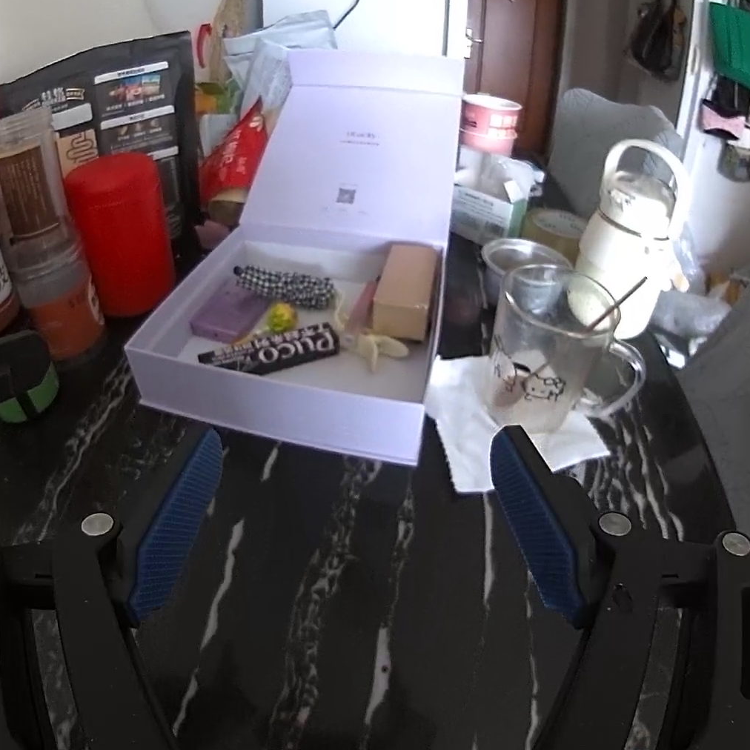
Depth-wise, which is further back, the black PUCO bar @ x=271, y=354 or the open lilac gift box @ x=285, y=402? the black PUCO bar
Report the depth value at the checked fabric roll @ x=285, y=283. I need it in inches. 17.2 inches
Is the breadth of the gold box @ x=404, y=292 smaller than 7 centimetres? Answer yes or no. yes
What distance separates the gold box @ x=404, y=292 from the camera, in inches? 14.8 inches
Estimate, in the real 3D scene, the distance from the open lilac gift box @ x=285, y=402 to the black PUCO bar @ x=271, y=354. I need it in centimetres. 7.9 centimetres
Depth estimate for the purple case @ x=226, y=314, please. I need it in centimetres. 40.9 centimetres
